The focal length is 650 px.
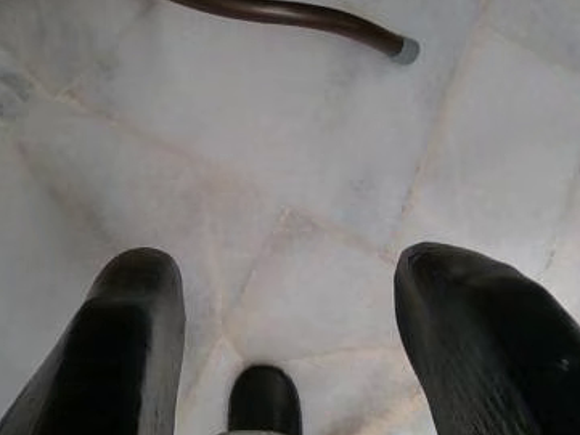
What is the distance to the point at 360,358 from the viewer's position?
0.649 metres

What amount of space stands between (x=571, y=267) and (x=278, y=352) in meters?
0.301

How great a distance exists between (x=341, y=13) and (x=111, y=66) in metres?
0.258

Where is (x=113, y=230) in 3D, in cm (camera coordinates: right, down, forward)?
(-18.7, 1.4, 67.2)

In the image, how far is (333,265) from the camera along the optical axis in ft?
2.185

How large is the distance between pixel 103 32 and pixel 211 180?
210mm

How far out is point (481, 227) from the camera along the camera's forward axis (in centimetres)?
67.8

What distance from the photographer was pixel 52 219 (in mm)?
674

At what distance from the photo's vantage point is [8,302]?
65.8cm

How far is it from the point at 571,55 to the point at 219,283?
1.435 ft

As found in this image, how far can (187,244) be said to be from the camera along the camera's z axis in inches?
26.34

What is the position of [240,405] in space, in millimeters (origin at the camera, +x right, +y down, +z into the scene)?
(-49, 181, 621)

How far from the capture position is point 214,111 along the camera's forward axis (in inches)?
27.32

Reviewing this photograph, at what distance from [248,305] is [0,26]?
16.59 inches

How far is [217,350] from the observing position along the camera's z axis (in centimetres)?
65.0

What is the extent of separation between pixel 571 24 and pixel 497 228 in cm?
23.5

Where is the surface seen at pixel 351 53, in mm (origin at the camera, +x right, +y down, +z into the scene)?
(63, -174, 707)

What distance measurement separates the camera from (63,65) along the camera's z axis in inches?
27.66
